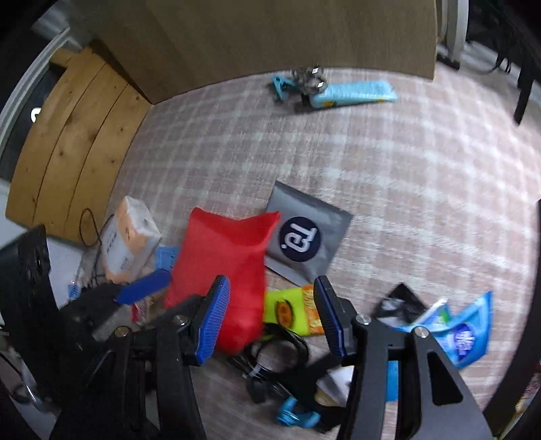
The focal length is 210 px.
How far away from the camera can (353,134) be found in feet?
0.597

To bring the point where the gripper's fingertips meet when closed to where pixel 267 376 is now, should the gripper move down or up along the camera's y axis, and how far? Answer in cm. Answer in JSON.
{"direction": "down", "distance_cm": 9.7}

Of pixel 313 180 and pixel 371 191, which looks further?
pixel 313 180

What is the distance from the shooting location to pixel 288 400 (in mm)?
137

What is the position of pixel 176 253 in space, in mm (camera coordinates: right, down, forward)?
(-110, 32, 224)

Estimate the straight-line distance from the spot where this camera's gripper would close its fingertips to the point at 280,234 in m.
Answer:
0.064

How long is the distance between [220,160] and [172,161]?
9.6 centimetres

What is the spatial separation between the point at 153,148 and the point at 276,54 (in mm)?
260

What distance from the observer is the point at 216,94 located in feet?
0.920

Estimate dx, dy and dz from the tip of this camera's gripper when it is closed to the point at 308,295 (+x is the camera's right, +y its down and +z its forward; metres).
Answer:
(0.030, 0.022, 0.036)

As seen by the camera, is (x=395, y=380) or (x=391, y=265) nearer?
(x=395, y=380)

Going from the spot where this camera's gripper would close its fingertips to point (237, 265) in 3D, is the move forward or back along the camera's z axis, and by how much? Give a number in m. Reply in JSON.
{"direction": "forward", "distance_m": 0.023}

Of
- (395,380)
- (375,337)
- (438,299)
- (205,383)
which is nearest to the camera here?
(375,337)

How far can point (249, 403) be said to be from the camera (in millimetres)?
158

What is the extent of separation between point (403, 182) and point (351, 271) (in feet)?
0.302

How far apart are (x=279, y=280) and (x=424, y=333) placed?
13.2 cm

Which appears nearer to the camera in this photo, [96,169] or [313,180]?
[313,180]

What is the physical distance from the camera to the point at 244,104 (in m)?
0.248

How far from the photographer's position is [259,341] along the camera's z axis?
0.171 meters

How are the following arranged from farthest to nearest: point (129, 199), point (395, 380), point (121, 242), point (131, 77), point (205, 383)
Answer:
point (131, 77)
point (129, 199)
point (121, 242)
point (205, 383)
point (395, 380)

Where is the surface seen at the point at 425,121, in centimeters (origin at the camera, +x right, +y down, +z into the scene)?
(16.3, -11.0, 15.4)

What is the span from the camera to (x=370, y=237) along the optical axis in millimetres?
158

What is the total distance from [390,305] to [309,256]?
0.263ft

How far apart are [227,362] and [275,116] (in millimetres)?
277

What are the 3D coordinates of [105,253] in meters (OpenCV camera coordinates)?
(-0.236, 0.040, 0.225)

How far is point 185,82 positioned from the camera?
0.296 m

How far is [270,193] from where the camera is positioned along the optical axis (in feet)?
0.661
